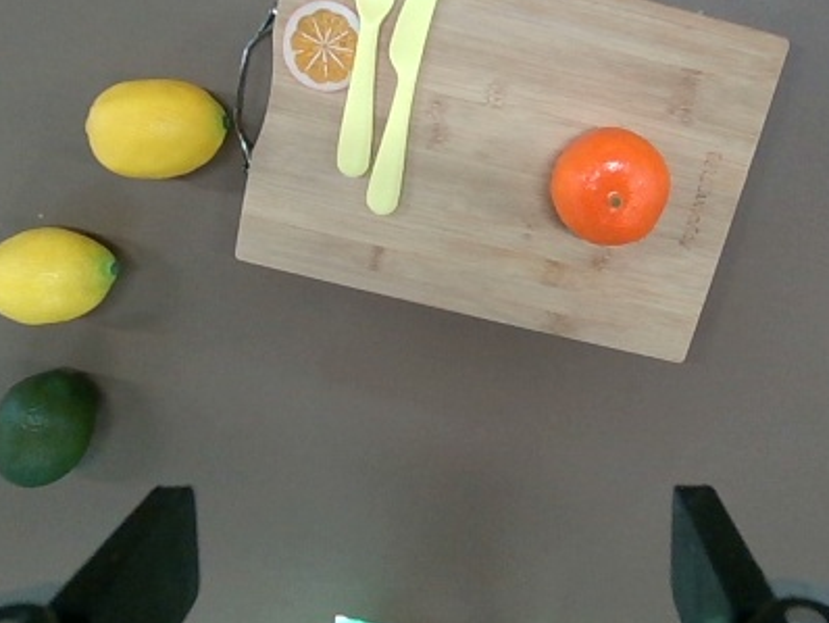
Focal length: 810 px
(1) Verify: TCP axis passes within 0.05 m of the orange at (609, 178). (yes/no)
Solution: No.
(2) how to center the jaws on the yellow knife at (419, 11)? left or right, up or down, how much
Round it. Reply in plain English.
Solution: It needs 0.03 m to the left and 0.15 m up.
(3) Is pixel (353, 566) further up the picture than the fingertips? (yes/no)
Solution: No.
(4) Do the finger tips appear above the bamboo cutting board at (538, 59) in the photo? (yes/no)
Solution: No.
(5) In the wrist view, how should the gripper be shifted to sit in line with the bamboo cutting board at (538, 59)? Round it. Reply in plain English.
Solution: The offset is 0.04 m to the right and 0.12 m up.
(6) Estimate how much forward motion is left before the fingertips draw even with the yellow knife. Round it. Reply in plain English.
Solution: 0.37 m in the pointing direction.
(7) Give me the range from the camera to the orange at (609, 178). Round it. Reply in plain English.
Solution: 0.49 m or so.
